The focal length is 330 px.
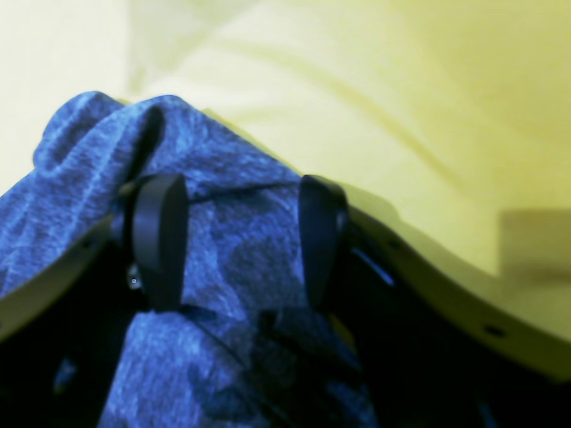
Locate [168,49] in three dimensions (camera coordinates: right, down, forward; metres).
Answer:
(-0.061, -0.085, 0.164)

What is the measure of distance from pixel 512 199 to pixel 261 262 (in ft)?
0.295

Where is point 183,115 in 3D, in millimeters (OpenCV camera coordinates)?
(-40, -39, 125)

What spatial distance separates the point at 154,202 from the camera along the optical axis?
0.082m

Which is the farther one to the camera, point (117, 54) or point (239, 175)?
point (117, 54)

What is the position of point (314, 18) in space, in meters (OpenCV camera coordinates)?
(0.012, -0.083, 0.139)

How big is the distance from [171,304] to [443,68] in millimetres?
125

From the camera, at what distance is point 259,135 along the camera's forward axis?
14.9 cm

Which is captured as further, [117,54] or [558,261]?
[117,54]

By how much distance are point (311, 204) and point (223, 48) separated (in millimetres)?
99

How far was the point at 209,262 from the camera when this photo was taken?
0.121 metres

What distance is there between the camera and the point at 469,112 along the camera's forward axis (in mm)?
123

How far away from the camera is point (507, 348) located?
5.1 cm

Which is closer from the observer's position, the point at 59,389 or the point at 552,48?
the point at 59,389

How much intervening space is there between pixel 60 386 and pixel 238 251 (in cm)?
6.8

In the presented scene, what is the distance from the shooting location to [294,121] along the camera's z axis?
14.3cm

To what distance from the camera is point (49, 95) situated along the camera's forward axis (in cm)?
19.6

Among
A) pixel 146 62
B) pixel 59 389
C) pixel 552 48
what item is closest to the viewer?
pixel 59 389

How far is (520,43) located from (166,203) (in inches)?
5.07

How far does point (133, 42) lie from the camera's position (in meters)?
0.171

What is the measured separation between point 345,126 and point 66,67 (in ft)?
0.583

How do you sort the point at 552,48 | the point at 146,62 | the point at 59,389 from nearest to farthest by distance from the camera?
the point at 59,389
the point at 552,48
the point at 146,62

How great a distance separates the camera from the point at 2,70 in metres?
0.213
